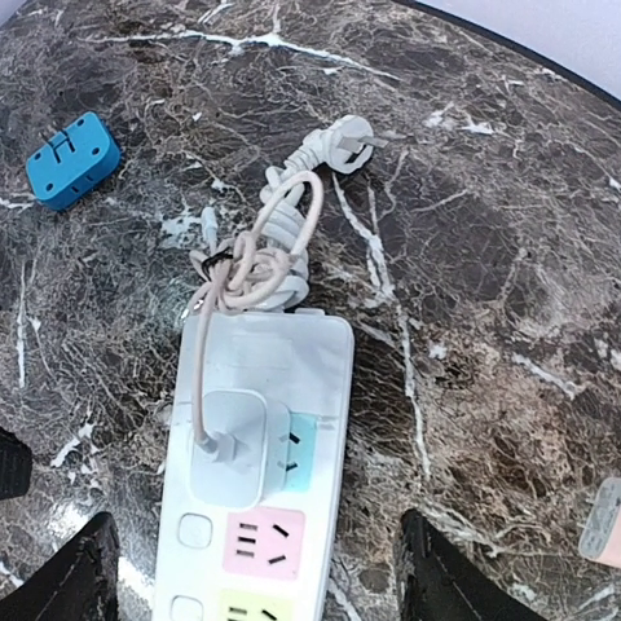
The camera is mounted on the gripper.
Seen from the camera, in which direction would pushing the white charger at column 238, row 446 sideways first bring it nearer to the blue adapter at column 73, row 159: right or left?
left
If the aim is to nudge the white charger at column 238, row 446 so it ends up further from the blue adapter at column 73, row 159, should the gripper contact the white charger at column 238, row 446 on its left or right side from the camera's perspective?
left
